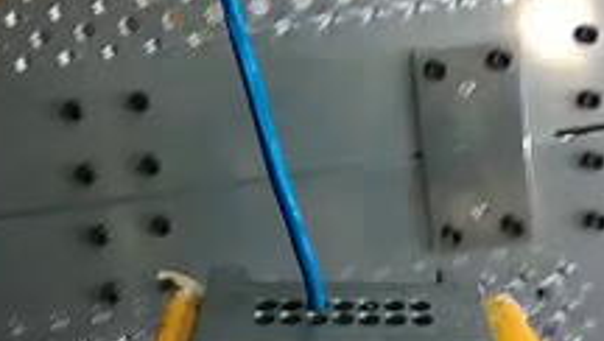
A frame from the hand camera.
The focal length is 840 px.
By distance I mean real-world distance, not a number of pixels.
The point at x=104, y=99 lies at a distance from the point at x=71, y=15 of about 4 centimetres.
The point at x=336, y=37 appears at a camera distance of 39 centimetres.
The picture puts the point at x=127, y=82 at a depth of 40 centimetres.
A string stretched from the point at x=65, y=127 to the point at x=68, y=62 would measure 3 centimetres.
